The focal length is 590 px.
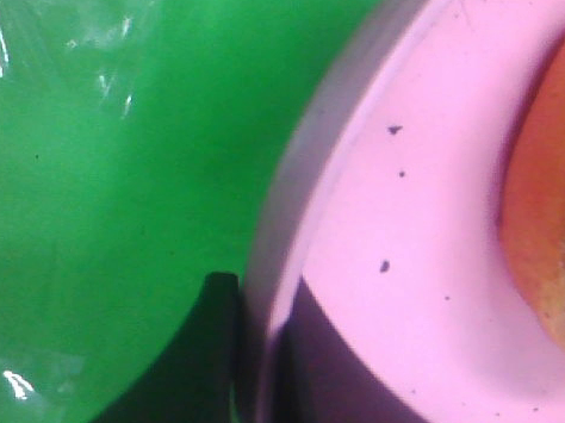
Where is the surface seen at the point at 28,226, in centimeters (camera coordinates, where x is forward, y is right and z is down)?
(19.5, -8.4, 0.5)

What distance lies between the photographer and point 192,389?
0.078 meters

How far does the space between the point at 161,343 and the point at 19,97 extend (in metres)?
0.112

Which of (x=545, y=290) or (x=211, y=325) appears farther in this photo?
(x=545, y=290)

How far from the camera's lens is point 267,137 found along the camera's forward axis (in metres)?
0.237

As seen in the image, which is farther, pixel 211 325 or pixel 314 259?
pixel 314 259

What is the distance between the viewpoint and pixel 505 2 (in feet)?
0.401

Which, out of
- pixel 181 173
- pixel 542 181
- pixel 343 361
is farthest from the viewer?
pixel 181 173

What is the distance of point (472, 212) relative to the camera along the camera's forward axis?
139mm

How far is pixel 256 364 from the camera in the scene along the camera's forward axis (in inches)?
3.91

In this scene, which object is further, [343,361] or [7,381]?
[7,381]

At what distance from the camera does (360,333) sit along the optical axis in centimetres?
12.8

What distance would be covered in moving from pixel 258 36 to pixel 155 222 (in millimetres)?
80

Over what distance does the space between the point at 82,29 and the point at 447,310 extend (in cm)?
13.6

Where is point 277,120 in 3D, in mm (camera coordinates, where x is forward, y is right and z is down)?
(236, -2, -36)

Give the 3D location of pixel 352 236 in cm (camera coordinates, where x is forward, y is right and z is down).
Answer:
(12.0, 1.4, 0.5)

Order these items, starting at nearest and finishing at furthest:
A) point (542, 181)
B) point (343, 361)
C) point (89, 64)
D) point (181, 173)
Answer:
point (343, 361), point (542, 181), point (89, 64), point (181, 173)

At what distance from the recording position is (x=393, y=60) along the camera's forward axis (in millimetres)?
87

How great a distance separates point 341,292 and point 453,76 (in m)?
0.050

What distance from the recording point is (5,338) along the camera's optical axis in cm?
20.5

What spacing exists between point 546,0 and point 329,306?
0.262 ft

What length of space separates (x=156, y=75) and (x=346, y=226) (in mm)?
112

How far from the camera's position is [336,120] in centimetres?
9.0
